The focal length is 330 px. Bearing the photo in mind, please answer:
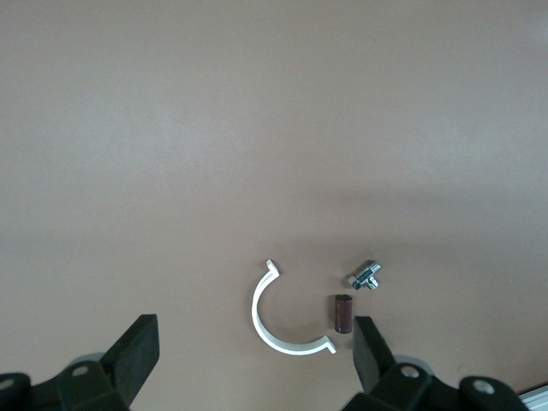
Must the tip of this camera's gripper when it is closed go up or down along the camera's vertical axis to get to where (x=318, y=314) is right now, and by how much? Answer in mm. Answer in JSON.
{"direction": "down", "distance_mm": 127}

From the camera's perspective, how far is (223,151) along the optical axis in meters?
0.55

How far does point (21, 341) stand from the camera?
23.19 inches

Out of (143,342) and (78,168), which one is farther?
(78,168)

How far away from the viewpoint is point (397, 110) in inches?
21.63

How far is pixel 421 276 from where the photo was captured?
58.8 cm

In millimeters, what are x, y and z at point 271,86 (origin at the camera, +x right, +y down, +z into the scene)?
(-9, -201, 541)

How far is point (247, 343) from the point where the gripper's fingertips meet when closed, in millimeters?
472

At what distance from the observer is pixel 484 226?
57.9 cm

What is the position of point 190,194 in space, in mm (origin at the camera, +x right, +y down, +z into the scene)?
(-146, -24, 561)

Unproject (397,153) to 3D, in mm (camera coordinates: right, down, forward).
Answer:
(204, -94, 559)

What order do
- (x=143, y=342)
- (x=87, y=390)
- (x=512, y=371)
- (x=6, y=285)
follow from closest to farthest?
1. (x=87, y=390)
2. (x=143, y=342)
3. (x=6, y=285)
4. (x=512, y=371)

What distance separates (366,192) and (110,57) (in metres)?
0.47

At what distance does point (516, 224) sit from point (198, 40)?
0.63 m

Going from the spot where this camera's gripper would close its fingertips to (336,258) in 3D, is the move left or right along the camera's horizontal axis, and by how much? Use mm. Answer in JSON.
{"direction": "right", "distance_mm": 114}

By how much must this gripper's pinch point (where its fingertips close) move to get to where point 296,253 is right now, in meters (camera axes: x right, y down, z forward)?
(0.045, 0.014, 0.414)

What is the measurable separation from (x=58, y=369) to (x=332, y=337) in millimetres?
501

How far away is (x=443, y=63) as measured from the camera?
0.54m

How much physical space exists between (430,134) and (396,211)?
14.0 cm

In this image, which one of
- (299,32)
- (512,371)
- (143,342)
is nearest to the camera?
(143,342)

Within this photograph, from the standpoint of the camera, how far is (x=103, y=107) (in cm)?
53.9

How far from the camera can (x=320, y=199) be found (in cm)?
56.7

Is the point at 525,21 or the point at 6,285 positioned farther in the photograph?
the point at 6,285

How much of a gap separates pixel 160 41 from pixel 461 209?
577 millimetres

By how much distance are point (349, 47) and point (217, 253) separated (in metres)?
0.41

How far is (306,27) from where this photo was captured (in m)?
0.53
